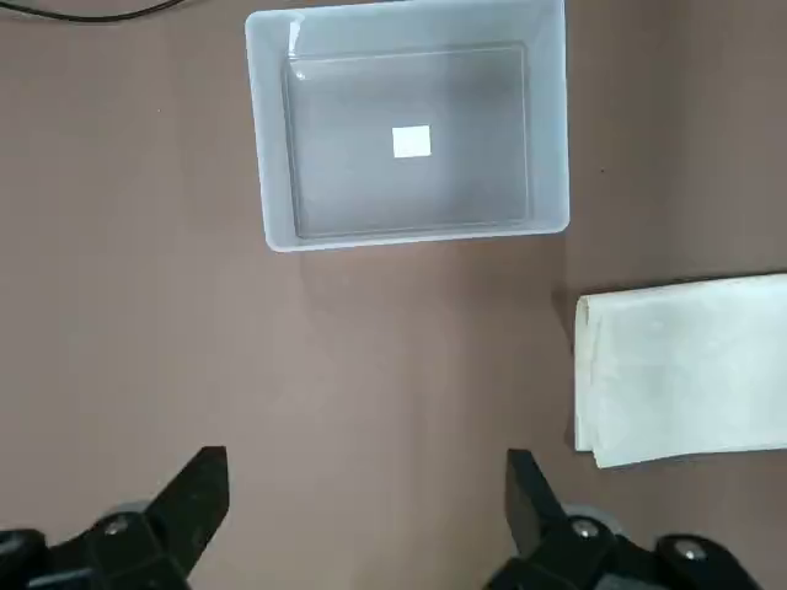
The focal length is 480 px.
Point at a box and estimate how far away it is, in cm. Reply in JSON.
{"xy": [264, 148], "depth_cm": 51.2}
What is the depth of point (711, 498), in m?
0.645
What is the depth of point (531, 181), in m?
0.594
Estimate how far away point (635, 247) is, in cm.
60.4
